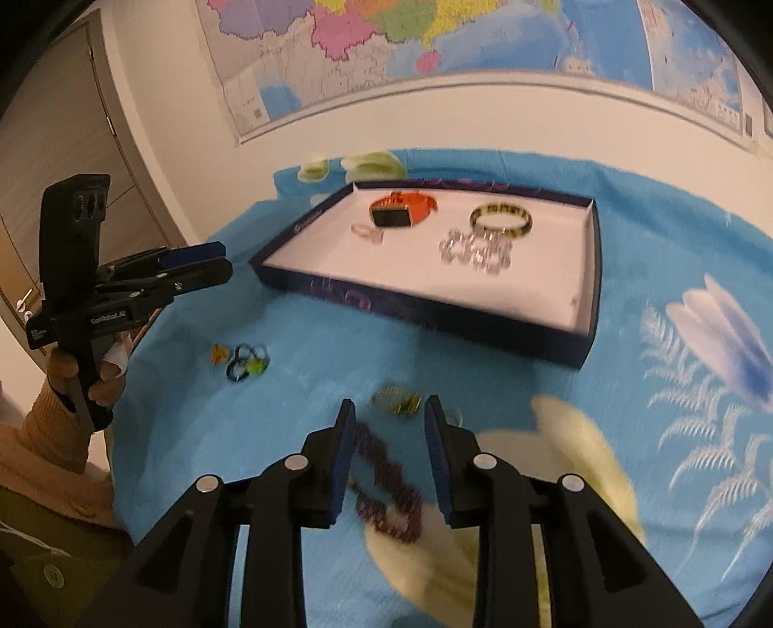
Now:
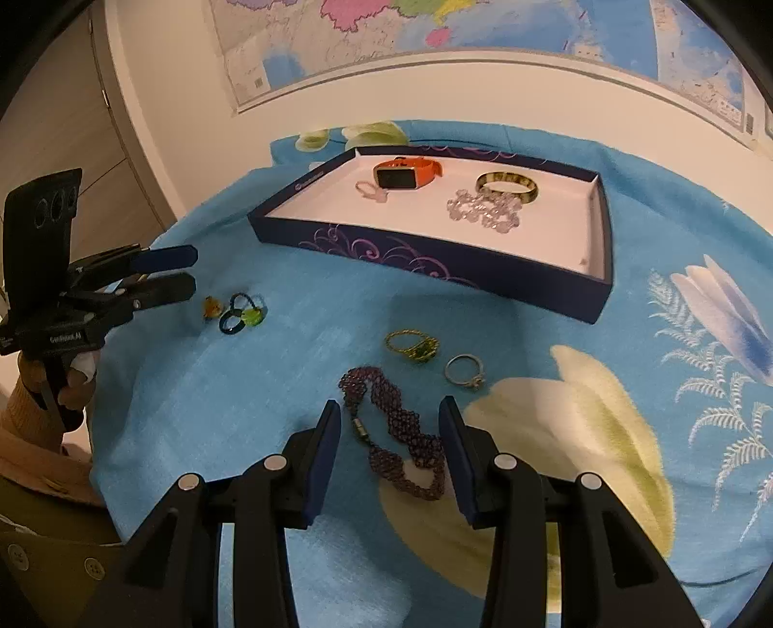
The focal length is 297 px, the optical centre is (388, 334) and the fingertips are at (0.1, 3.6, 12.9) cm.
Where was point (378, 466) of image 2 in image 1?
[364, 511]
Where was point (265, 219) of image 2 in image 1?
[264, 267]
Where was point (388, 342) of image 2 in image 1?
[375, 399]
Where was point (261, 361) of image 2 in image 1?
[264, 410]
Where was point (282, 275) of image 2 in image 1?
[283, 324]
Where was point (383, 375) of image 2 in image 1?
[370, 430]
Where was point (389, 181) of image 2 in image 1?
[385, 219]
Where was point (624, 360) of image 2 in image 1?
[607, 407]
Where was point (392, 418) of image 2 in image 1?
[378, 469]
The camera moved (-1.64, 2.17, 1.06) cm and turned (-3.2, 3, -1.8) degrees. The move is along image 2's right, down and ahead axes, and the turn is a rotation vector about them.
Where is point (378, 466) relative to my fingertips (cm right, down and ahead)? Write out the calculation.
In image 1: (364, 511)
Lens distortion: too large to triangulate
Depth by eye: about 11.7 cm
Right of the camera: about -0.4 cm
Down from the camera: about 5.6 cm
From the fingertips = (right, down, depth) - fingertips = (-0.4, 5.6, 11.7) - (0.1, 3.6, 12.9) = (-0.5, 2.0, -1.2) cm
Between the fingers? maybe
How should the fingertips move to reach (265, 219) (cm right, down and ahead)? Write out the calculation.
In image 1: (264, 267)
Lens distortion: too large to triangulate
Depth by eye: about 23.3 cm
Right of the camera: about -10.9 cm
Down from the camera: about -10.2 cm
From the fingertips = (right, down, depth) - fingertips = (-10.9, -10.2, 23.3) - (0.1, 3.6, 12.9) = (-11.0, -13.8, 10.4) cm
Between the fingers? no
